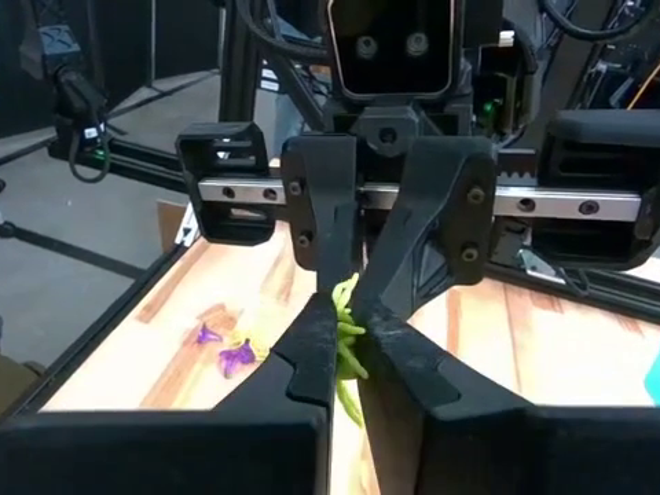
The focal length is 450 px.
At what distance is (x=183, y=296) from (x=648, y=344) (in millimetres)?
524

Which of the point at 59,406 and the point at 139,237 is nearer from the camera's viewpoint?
the point at 59,406

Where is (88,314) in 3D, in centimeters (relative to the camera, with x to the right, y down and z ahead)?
(-82.9, 22.9, 149.4)

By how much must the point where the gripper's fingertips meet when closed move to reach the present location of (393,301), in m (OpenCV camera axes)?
(0.012, -0.003, 0.016)

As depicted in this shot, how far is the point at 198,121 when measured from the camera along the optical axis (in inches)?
116.53

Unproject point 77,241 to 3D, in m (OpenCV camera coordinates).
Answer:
(-1.048, -0.026, 1.804)

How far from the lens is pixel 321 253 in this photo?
0.436 ft

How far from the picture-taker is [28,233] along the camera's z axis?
70.11 inches

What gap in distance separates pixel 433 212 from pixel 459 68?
2.46 inches

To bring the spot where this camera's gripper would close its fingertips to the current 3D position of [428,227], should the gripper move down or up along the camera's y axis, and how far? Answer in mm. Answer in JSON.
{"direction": "up", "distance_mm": 24}

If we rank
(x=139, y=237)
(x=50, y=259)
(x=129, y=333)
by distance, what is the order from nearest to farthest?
1. (x=129, y=333)
2. (x=50, y=259)
3. (x=139, y=237)

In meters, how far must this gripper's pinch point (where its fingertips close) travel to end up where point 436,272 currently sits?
0.058

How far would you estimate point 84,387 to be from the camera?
0.339 meters

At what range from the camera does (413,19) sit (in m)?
0.156

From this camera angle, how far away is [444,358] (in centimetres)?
7.4

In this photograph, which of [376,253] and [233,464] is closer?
[233,464]

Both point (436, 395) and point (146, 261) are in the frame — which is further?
point (146, 261)

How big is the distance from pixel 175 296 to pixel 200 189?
0.276 metres

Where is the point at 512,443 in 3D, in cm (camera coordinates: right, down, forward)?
(1.7, 1.8, 4.2)

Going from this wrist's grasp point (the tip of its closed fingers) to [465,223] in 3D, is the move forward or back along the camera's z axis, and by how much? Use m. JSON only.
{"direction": "forward", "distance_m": 0.046}

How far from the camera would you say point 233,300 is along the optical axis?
0.454 metres

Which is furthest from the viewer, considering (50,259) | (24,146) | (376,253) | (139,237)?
(24,146)

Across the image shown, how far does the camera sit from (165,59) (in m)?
3.336

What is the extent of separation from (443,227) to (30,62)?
2.102ft

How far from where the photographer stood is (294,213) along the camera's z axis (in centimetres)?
17.1

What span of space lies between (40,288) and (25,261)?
0.588 ft

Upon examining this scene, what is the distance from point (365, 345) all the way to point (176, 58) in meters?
3.865
